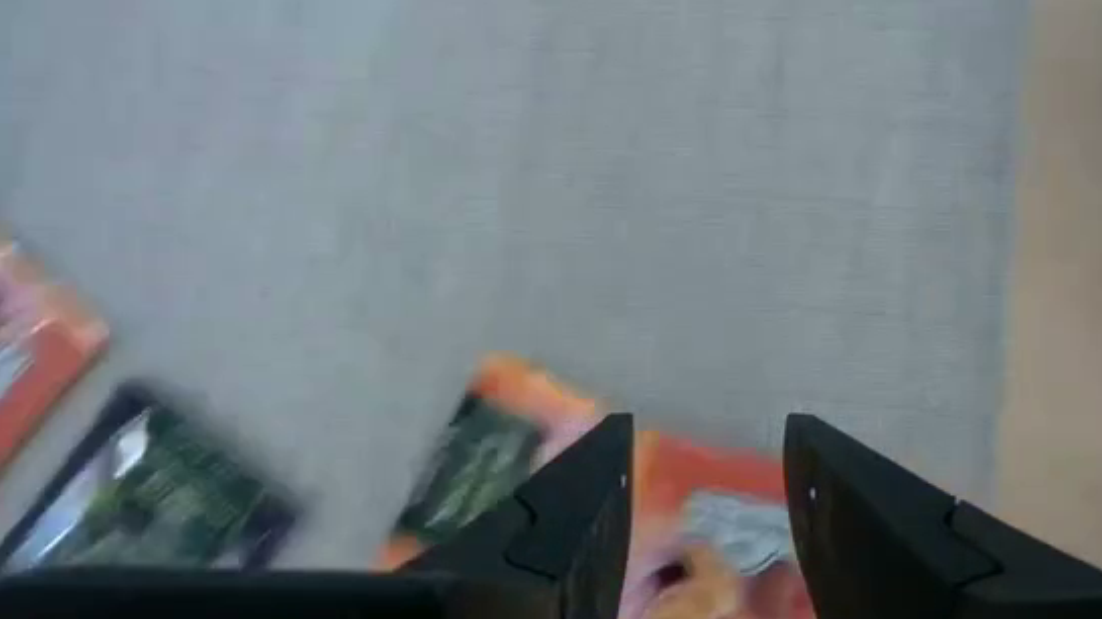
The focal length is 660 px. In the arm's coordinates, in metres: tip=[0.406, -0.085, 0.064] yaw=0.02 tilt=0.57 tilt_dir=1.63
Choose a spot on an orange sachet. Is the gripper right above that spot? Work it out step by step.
Orange sachet: pixel (718, 549)
Going straight down, the gripper lands at: (677, 460)
Gap right in the picture ≈ 0.011 m
Gap up in the picture ≈ -0.025 m
Picture right, in the arm's axes = (cos(yaw), sin(yaw)) = (cos(0.02), sin(0.02)) = (1.000, 0.020)
Picture up, in the arm's axes = (-sin(yaw), cos(yaw)) = (-0.020, 1.000)
Move = gap right × picture right + gap up × picture up = 0.011 × (1.000, 0.020) + (-0.025) × (-0.020, 1.000) = (0.011, -0.025) m
New position = tip + move = (0.406, -0.085) + (0.011, -0.025) = (0.417, -0.110) m
Length of the move = √(0.011² + (-0.025)²) = 0.027 m
Lined up (within 0.02 m)? 0.027 ≥ 0.02, so no
